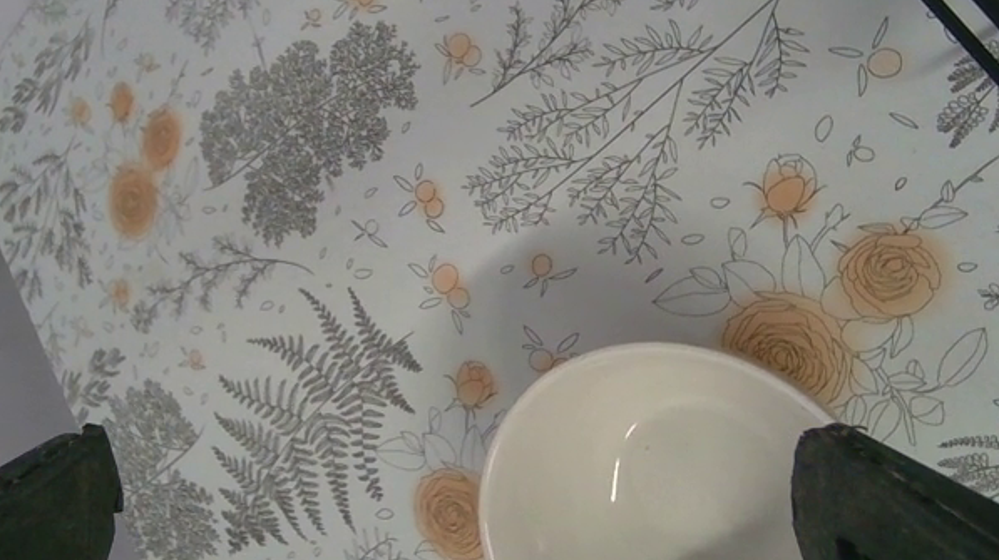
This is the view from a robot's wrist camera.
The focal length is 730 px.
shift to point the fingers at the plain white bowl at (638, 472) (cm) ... right by 6.7 and down by 11.7
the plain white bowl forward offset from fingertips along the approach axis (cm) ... 11.7
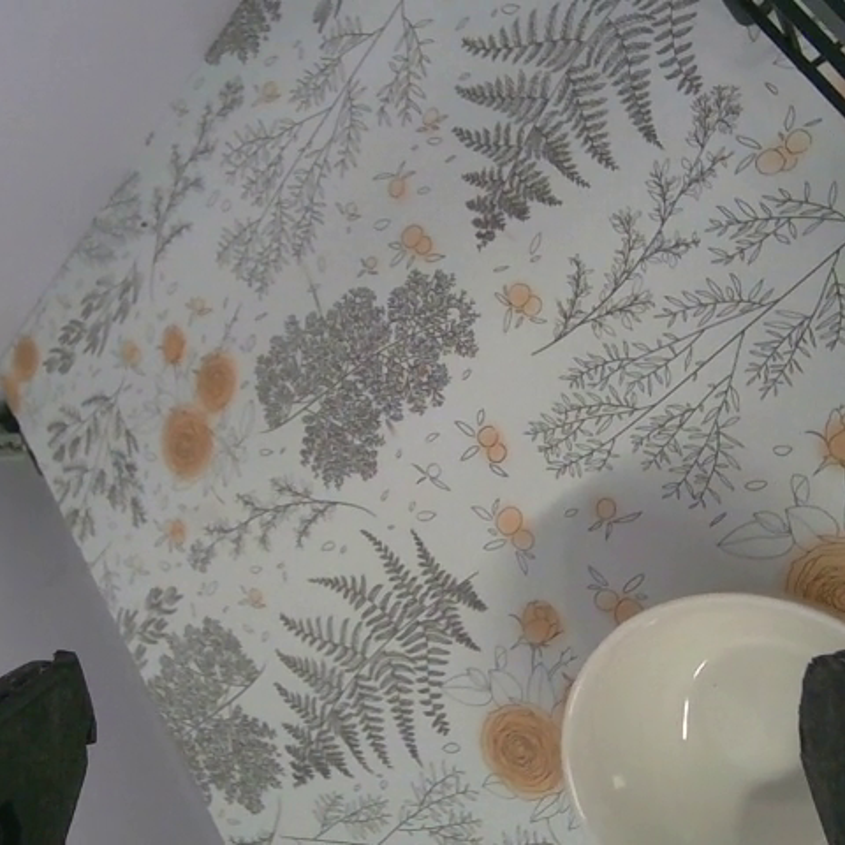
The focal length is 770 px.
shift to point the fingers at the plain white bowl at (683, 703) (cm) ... right by 9.0 and down by 13.7
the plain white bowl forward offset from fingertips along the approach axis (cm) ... 13.5
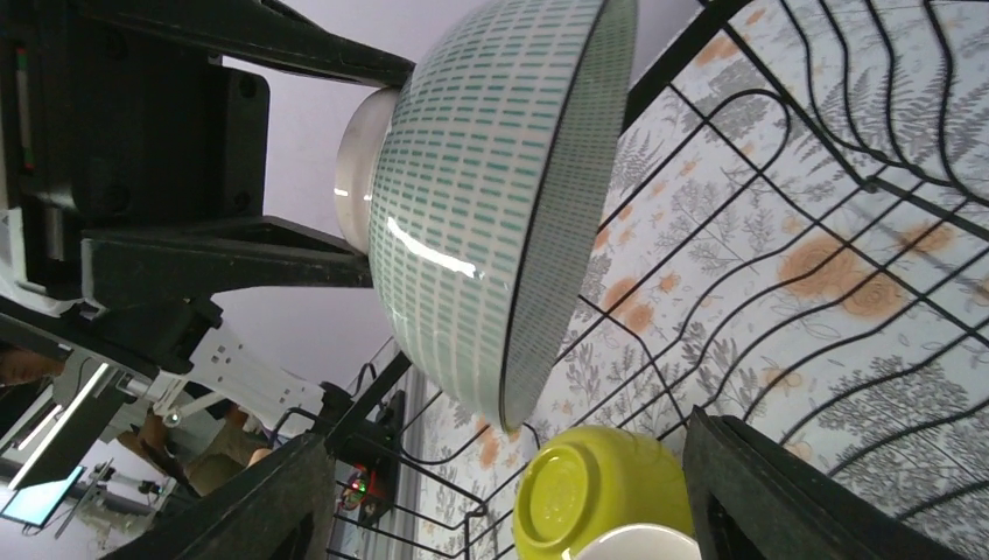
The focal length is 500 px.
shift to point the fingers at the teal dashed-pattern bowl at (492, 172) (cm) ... left by 0.3 and up by 5.2
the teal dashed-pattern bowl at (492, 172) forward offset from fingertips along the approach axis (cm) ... 1.4
